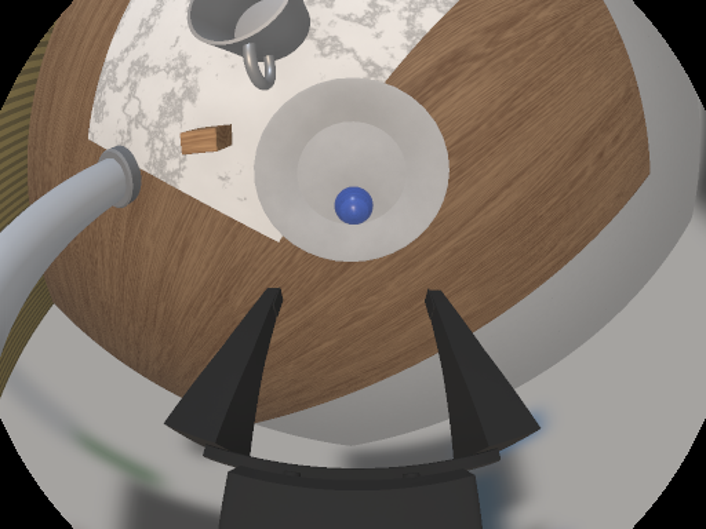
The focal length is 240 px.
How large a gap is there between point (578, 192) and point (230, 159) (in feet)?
1.597

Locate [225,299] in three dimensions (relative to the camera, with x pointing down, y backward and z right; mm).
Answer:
(58, -353, -210)

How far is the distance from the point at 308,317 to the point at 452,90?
373 mm

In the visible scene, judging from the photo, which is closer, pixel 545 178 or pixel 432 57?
pixel 432 57

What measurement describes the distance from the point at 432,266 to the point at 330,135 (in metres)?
0.216

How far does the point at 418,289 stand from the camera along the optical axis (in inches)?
13.68

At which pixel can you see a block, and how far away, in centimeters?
(206,139), 17.5 centimeters

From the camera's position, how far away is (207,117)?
19.1 centimetres

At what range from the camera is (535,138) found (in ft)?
0.677

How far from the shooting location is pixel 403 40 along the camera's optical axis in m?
0.155

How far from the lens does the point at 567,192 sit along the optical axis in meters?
0.245

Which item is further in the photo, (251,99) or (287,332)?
(287,332)

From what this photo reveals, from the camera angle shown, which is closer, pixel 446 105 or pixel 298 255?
pixel 446 105

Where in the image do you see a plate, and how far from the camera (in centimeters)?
[348,152], 22.4 centimeters

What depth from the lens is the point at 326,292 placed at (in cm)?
34.6

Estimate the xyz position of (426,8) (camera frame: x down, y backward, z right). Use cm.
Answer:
(-25.1, -12.9, 7.2)

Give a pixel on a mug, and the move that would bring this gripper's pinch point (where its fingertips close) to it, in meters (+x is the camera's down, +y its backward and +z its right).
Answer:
[265, 39], offset (-0.179, 0.037, -0.063)

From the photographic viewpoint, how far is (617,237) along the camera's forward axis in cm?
124.1

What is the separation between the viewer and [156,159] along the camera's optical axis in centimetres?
20.8

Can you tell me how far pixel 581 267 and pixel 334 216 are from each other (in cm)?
235.9

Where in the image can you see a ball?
(353, 205)
